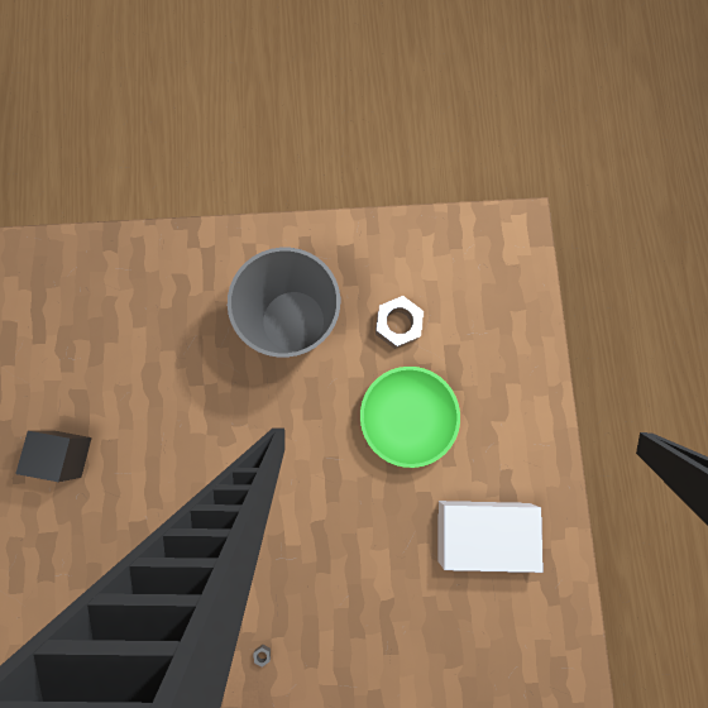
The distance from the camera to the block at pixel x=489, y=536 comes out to 15.7 inches.
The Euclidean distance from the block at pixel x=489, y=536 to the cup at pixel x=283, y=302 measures 10.4 inches.
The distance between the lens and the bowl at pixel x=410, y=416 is 17.2 inches.
